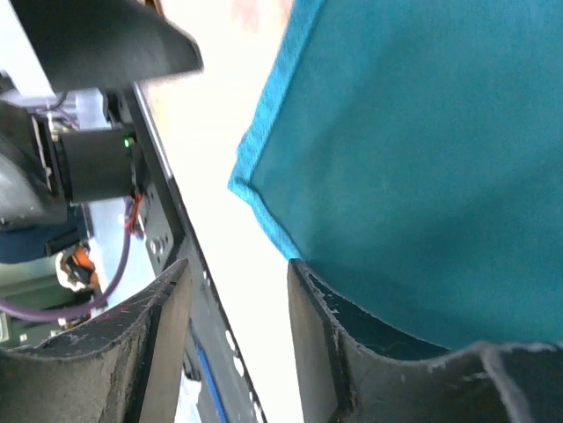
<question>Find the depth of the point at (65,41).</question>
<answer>About 0.147 m.</answer>
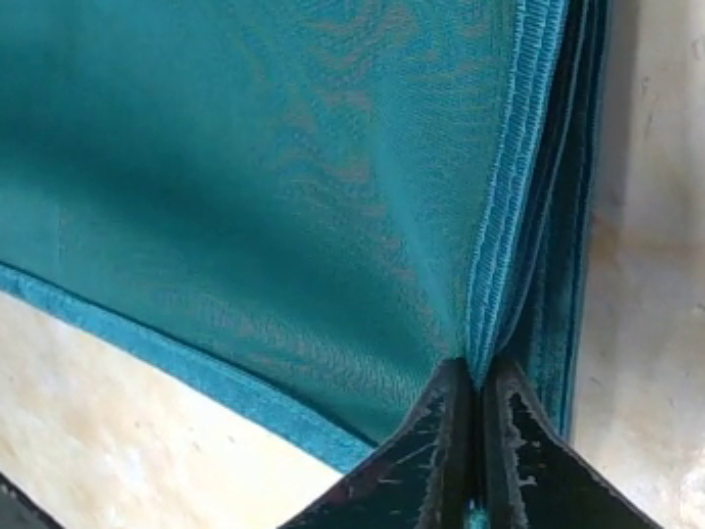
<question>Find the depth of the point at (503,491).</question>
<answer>About 0.088 m.</answer>
